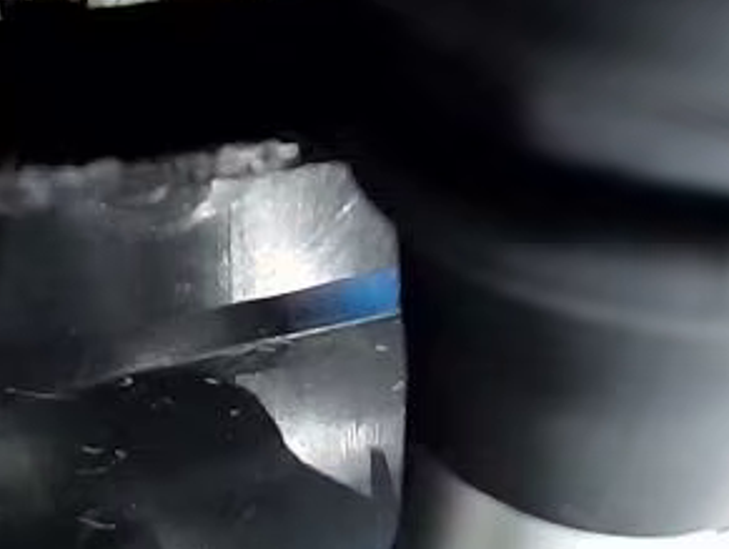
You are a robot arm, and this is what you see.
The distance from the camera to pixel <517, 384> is 8.1 centimetres.
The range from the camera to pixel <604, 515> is 9.1 centimetres.
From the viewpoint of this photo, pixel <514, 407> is 8.4 centimetres away.
